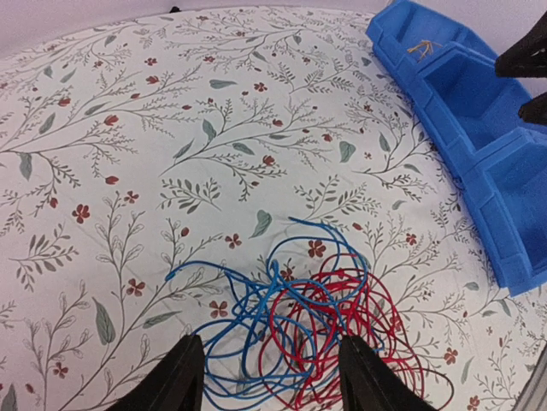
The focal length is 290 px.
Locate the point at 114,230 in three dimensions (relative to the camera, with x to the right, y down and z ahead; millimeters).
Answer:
(-122, 23, 205)

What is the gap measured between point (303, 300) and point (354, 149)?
0.580ft

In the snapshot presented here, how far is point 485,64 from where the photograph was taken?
1.047 ft

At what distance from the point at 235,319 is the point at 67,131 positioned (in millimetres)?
240

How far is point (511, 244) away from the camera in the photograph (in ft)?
0.764

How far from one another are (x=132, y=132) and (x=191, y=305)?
0.561ft

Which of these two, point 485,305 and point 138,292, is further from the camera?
point 485,305

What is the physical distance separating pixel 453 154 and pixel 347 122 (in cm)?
13.9

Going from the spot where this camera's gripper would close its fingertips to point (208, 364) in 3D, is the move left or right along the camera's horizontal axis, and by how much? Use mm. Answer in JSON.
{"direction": "left", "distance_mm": 43}

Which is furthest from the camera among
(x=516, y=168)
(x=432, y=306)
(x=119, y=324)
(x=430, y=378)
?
(x=516, y=168)

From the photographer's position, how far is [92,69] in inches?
11.36

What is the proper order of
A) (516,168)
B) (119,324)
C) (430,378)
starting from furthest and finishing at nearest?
1. (516,168)
2. (430,378)
3. (119,324)

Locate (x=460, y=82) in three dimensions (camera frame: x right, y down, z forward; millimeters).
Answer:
(282, -177, 347)

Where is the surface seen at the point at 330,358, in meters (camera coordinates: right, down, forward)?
(0.044, 0.115, 0.191)

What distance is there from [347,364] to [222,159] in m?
0.210

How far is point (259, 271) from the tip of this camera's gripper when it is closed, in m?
0.123

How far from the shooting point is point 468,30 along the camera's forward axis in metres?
0.419

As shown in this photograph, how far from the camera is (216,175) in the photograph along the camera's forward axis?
0.251 metres

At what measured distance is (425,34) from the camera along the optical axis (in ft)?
1.406

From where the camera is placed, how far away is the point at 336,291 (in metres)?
0.221

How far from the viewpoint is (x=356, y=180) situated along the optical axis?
28.4cm

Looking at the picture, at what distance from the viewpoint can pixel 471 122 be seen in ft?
1.370

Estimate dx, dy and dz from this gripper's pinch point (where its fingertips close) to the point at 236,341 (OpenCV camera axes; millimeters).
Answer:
(-24, 45, 93)

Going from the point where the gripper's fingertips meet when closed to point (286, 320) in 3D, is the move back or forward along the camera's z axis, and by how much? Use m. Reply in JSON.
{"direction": "forward", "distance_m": 0.105}

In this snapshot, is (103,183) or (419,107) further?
(419,107)

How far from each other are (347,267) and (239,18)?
41.1cm

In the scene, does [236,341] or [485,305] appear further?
[485,305]
